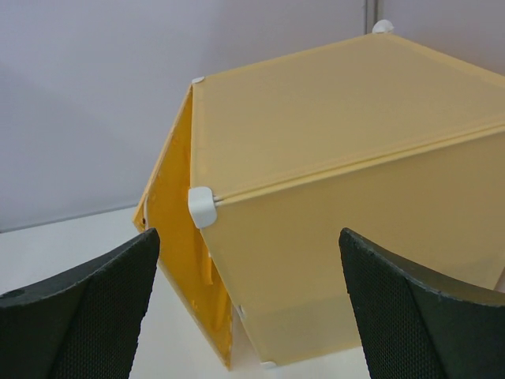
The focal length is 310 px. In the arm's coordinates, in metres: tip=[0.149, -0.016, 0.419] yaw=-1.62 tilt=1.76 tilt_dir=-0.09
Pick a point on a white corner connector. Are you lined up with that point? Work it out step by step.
White corner connector: at (200, 197)
Spot straight below the gripper: (268, 297)
Error right in the picture ~ -0.053 m
Error up in the picture ~ 0.103 m
Picture right, in the arm's axes = (cos(yaw), sin(yaw)) = (cos(-1.62), sin(-1.62)) = (-0.049, -0.999)
Picture up, in the arm's axes = (-sin(yaw), cos(yaw)) = (0.999, -0.049)
Move = error right * picture right + error up * picture up = -0.053 * (-0.049, -0.999) + 0.103 * (0.999, -0.049) = (0.105, 0.048) m
Goal = tip + move = (0.149, -0.016) + (0.105, 0.048) = (0.254, 0.032) m
Distance to move = sqrt(0.105**2 + 0.048**2) = 0.115 m
Lined up (within 0.02 m)? 0.115 >= 0.02, so no
